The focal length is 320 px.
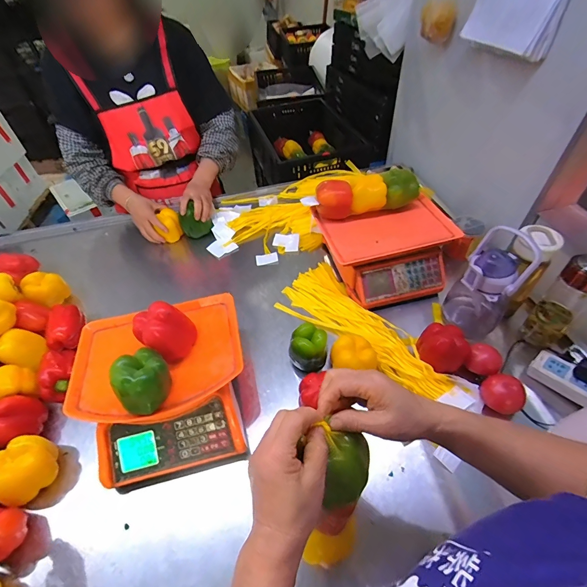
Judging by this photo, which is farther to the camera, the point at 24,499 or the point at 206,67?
the point at 206,67

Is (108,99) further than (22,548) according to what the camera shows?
Yes

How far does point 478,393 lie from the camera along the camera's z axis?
61.2 cm

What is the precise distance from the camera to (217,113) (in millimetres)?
1047

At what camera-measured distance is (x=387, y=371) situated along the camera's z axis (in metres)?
0.655

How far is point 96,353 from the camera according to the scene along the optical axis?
1.935 ft

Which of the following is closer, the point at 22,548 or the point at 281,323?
the point at 22,548

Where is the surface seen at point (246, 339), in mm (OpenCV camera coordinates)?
(-110, 107, 756)

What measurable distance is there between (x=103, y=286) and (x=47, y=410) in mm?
465

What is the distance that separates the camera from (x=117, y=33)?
838 millimetres

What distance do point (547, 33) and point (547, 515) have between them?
3.338 ft

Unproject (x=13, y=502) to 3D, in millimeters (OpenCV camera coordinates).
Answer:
(-445, 333, 517)

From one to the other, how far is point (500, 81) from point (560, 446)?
2.675 feet

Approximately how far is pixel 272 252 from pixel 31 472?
69.6cm

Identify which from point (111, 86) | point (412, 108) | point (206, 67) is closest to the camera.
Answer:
point (111, 86)

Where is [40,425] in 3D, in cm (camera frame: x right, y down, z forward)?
(-48.7, 25.5, 62.5)

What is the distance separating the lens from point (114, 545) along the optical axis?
498 millimetres

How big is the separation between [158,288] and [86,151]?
47.4cm

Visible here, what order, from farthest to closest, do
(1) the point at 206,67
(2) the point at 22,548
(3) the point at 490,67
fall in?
(1) the point at 206,67, (3) the point at 490,67, (2) the point at 22,548

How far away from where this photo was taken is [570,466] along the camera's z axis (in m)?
0.342

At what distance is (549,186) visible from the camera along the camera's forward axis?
39.14 inches

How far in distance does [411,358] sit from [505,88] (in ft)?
2.248

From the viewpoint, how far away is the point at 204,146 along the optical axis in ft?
3.467
